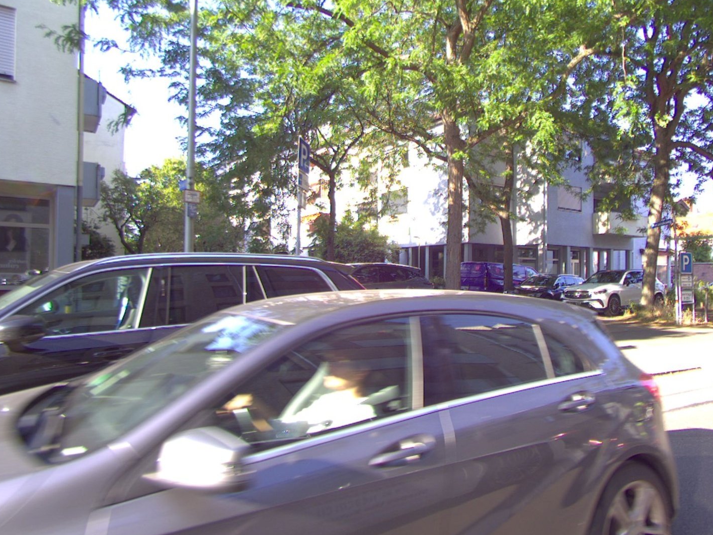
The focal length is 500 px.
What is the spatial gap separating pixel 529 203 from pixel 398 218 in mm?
7917

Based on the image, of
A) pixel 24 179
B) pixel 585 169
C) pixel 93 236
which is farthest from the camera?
pixel 585 169

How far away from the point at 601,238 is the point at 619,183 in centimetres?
715

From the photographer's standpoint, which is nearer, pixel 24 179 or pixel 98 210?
pixel 24 179

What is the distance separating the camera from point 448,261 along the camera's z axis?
11.6 meters

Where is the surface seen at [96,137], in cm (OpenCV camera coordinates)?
(-1354, -650, 2645)

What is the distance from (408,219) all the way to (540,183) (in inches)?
311

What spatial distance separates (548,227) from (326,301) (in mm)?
26144

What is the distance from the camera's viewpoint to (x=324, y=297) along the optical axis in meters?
3.00

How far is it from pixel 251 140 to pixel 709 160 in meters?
16.7

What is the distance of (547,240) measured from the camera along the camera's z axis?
96.8 ft

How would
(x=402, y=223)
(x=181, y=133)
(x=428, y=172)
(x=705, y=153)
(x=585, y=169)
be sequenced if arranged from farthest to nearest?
(x=402, y=223) → (x=428, y=172) → (x=585, y=169) → (x=705, y=153) → (x=181, y=133)

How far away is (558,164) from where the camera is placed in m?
23.2

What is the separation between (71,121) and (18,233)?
3332 mm

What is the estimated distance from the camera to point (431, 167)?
2515 centimetres

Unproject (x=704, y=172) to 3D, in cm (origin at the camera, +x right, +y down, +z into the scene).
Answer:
(1272, -332, 1757)

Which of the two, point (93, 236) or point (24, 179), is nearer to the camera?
point (24, 179)

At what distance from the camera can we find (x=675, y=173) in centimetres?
1984

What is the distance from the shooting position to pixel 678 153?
1980cm

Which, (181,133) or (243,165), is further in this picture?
(243,165)

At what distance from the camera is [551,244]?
98.2 feet

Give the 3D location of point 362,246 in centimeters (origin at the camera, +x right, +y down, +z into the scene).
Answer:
(36, -120, 2969)

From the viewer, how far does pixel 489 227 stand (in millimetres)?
26886
